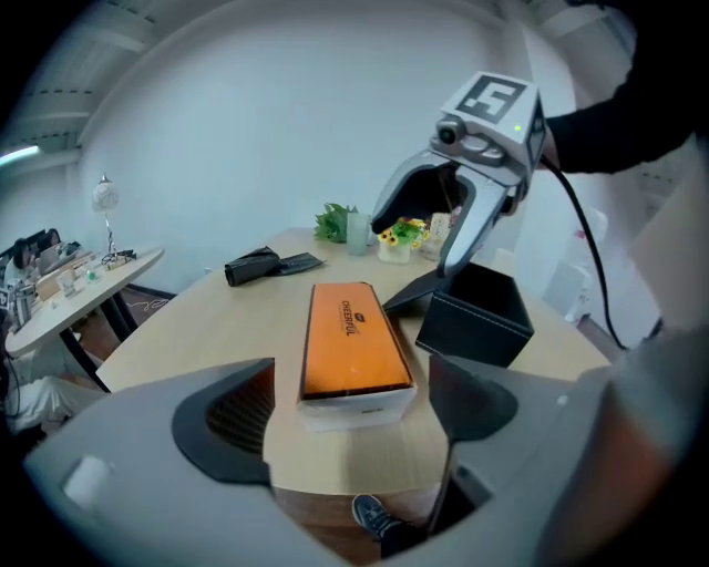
Depth difference? the spot at pixel x=494, y=177 vs. the spot at pixel x=242, y=385. Report lengths in cm. Round it.
Answer: ~5 centimeters
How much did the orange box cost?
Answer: I can't tell the orange box's price from the photo.
Which has more distance from the camera: the spot at pixel x=368, y=184 or the spot at x=352, y=342?
Answer: the spot at pixel x=368, y=184
What is the Euclidean distance between the spot at x=352, y=342 and the spot at pixel x=494, y=177, in cm? Round it.
Answer: ~18 centimeters
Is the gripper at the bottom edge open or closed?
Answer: It's open.
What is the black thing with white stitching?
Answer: It's a black, open-topped box or container.
